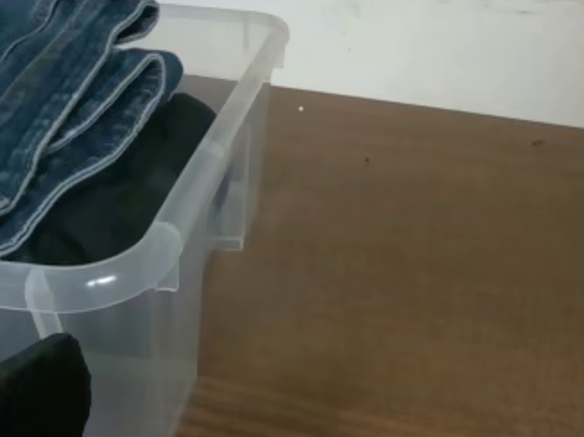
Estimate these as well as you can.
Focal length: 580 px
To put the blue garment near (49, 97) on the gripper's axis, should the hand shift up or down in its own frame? It's down in the gripper's frame.
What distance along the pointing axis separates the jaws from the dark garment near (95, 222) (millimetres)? 141 millimeters from the fingertips.
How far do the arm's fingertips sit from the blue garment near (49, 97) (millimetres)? Estimated at 246 millimeters.
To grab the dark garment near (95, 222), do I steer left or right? Left, judging by the image.
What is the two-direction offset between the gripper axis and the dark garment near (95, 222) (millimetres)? Move 116 millimeters left and 60 millimeters down.
